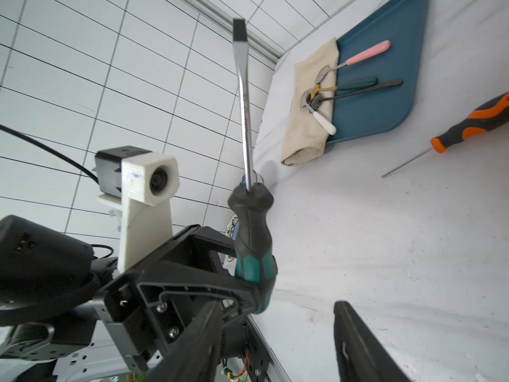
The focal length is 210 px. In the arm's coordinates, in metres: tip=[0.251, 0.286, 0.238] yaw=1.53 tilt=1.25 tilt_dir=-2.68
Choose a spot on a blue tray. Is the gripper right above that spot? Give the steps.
Blue tray: at (366, 114)
Going straight down, the gripper lands at: (467, 319)
Gap right in the image ~ -0.036 m
Gap up in the image ~ 0.282 m
Image right, in the arm's axes = (cos(yaw), sin(yaw)) = (cos(1.53), sin(1.53)) = (0.041, 0.999)
Image up, in the arm's axes = (-sin(yaw), cos(yaw)) = (-0.999, 0.041)
Move = gap right * image right + gap up * image up = -0.036 * (0.041, 0.999) + 0.282 * (-0.999, 0.041) = (-0.283, -0.024) m
New position = tip + move = (0.251, 0.286) + (-0.283, -0.024) = (-0.032, 0.262) m
Length of the move = sqrt((-0.283)**2 + (-0.024)**2) = 0.284 m
Lined up (within 0.02 m)? 0.284 >= 0.02, so no
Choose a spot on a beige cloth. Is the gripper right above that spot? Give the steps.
Beige cloth: at (305, 137)
Going straight down, the gripper lands at: (467, 319)
Gap right in the image ~ -0.158 m
Gap up in the image ~ 0.313 m
Image right, in the arm's axes = (cos(yaw), sin(yaw)) = (cos(1.53), sin(1.53)) = (0.041, 0.999)
Image up, in the arm's axes = (-sin(yaw), cos(yaw)) = (-0.999, 0.041)
Move = gap right * image right + gap up * image up = -0.158 * (0.041, 0.999) + 0.313 * (-0.999, 0.041) = (-0.319, -0.145) m
New position = tip + move = (0.251, 0.286) + (-0.319, -0.145) = (-0.068, 0.141) m
Length of the move = sqrt((-0.319)**2 + (-0.145)**2) = 0.350 m
Lined up (within 0.02 m)? 0.350 >= 0.02, so no
